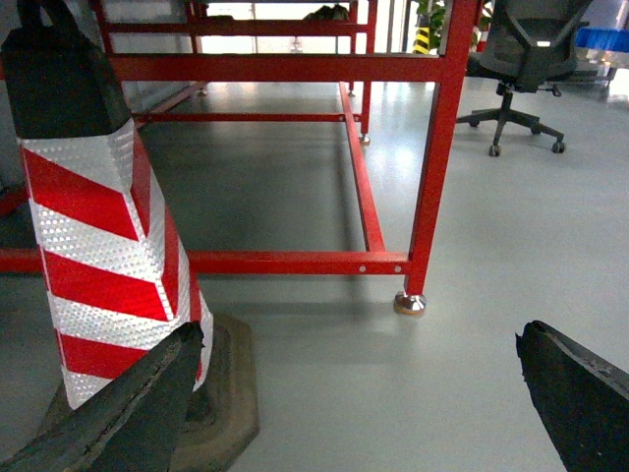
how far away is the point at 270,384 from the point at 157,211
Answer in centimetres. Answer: 42.3
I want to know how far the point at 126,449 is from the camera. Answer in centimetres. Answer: 6.8
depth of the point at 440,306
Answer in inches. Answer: 39.7
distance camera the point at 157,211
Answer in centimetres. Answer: 56.8
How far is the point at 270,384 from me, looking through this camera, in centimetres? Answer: 79.6
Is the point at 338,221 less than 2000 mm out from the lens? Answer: Yes.
